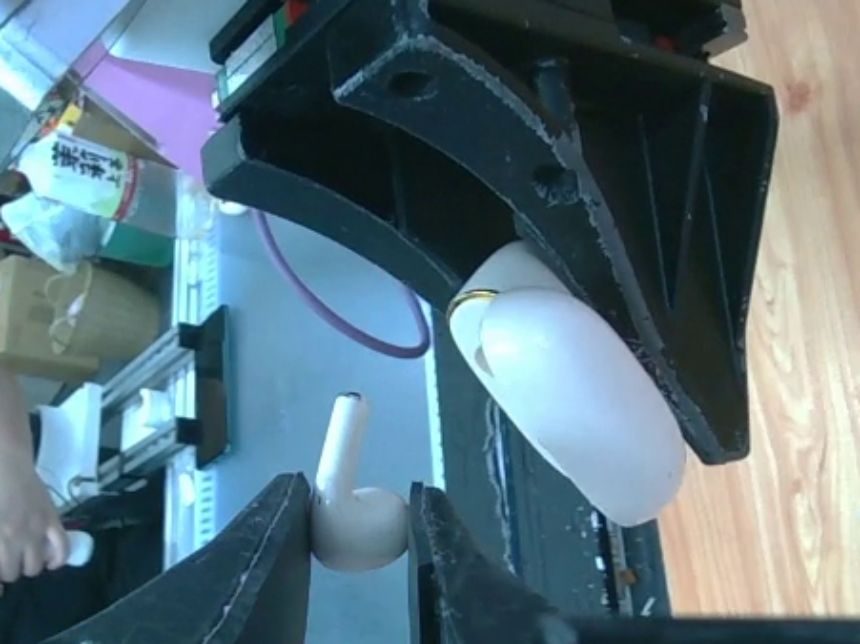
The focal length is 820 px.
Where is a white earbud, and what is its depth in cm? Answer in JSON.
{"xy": [357, 515], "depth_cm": 14.0}
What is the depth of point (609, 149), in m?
0.16
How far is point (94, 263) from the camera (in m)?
3.45
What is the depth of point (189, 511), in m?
0.87
